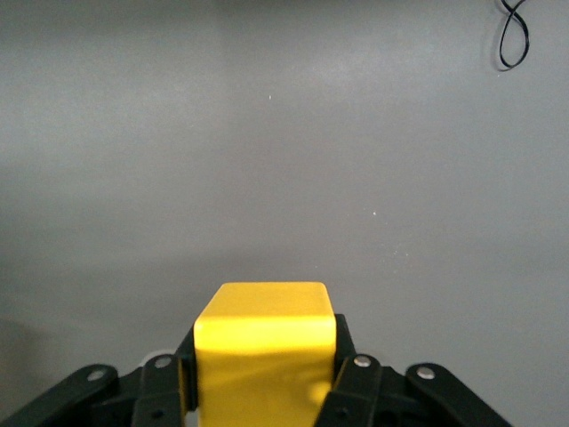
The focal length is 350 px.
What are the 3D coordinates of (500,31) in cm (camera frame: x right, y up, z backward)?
(29.9, 25.7, -47.8)

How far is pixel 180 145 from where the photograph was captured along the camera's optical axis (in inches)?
20.71

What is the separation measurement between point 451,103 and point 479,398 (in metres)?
0.495

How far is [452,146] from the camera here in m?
0.512

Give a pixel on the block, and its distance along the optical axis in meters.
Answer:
(263, 329), 0.125 meters

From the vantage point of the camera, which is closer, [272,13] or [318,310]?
[318,310]

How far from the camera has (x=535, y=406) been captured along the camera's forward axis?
0.597 meters

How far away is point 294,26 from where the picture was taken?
0.486 m

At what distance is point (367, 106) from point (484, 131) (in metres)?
0.179

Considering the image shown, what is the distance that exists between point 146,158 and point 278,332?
1.571ft

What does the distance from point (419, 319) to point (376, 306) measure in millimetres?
76

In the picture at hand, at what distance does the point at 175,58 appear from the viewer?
1.642 ft

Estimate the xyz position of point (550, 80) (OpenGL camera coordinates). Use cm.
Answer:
(37.8, 19.2, -48.8)

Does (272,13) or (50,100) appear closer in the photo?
(272,13)

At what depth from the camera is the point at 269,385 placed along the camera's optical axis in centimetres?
12.5

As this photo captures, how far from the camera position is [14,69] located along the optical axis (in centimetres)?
51.2

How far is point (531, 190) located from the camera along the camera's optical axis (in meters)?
0.521

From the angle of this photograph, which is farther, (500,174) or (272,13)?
(500,174)
